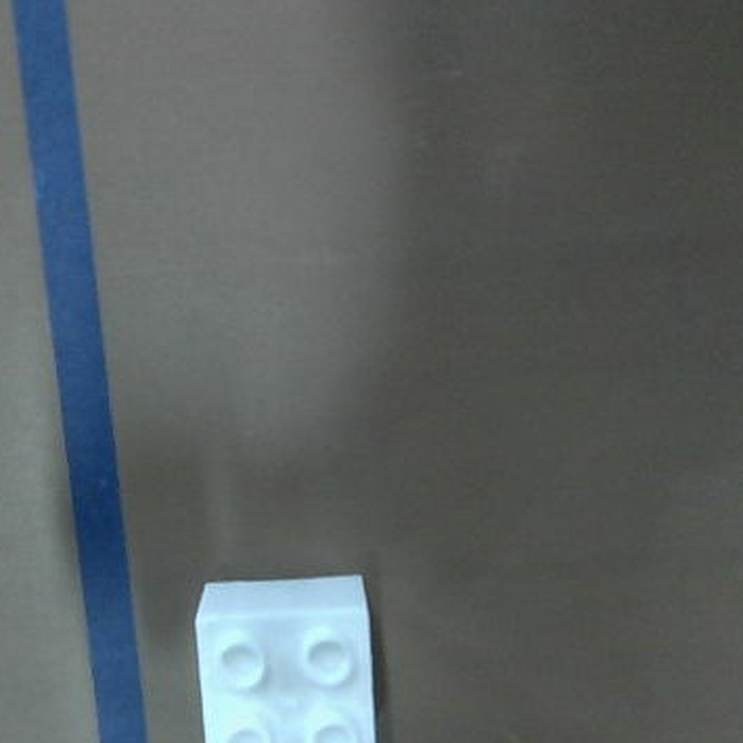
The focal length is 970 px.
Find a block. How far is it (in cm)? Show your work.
Pixel: (281, 643)
Edges: (200, 681), (372, 673)
Span in the image = √((372 - 200)² + (681 - 673)²) = 172 px
Actual span ≈ 3.2 cm
Distance from the camera = focal length · actual span / span in the image = 970 · 3.2 / 172 = 18.0 cm
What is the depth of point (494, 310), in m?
0.183
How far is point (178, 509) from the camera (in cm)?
19.3
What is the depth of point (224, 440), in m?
0.190
